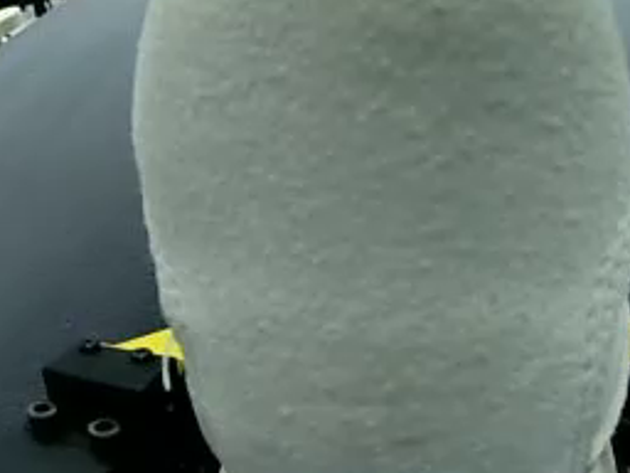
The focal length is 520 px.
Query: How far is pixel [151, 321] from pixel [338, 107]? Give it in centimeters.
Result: 13.3
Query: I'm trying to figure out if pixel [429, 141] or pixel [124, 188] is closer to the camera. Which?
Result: pixel [429, 141]
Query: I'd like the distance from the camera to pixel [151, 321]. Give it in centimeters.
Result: 16.3
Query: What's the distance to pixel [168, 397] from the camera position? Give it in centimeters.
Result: 8.4
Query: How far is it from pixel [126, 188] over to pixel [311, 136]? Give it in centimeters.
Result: 19.0
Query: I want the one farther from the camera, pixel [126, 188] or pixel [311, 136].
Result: pixel [126, 188]
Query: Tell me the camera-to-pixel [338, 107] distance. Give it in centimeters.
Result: 5.0
